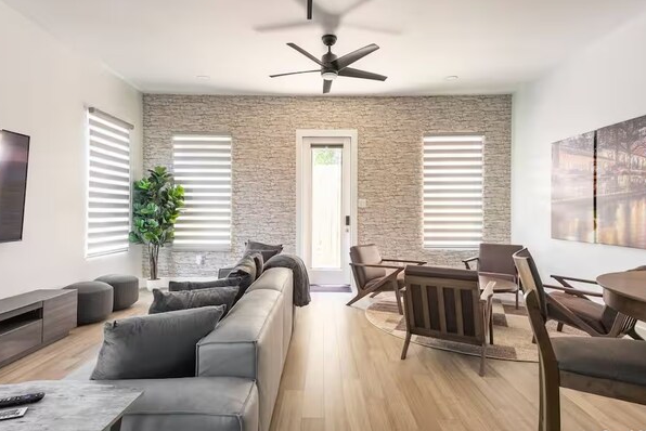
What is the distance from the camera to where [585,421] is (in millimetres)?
2176

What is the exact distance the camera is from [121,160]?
5460 millimetres

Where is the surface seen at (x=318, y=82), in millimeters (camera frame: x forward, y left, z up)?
(5383, 64, 1850)

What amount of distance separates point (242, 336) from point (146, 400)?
1.32 feet

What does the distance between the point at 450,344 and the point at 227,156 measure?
4244 mm

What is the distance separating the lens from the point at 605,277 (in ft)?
5.64

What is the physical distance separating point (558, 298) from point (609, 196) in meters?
1.35

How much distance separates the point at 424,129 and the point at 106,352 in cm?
535

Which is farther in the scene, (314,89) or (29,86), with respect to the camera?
(314,89)

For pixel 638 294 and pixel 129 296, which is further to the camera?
pixel 129 296

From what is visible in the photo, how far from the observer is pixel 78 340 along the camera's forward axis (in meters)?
3.66

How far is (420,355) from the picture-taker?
3232mm

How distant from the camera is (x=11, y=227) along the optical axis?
135 inches

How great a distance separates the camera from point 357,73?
13.0 ft

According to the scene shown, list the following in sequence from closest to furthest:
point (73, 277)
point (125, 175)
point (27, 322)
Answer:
point (27, 322) → point (73, 277) → point (125, 175)

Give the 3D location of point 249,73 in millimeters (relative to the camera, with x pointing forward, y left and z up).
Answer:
(5048, 948, 1854)

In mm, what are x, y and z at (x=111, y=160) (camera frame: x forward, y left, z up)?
(5198, 2821, 728)

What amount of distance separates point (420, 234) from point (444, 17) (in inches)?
126

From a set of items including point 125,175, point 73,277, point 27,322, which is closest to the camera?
point 27,322

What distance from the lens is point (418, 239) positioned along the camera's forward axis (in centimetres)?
593

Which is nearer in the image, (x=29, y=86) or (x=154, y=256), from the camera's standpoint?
(x=29, y=86)

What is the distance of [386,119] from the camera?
19.6 ft

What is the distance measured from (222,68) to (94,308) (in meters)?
3.17
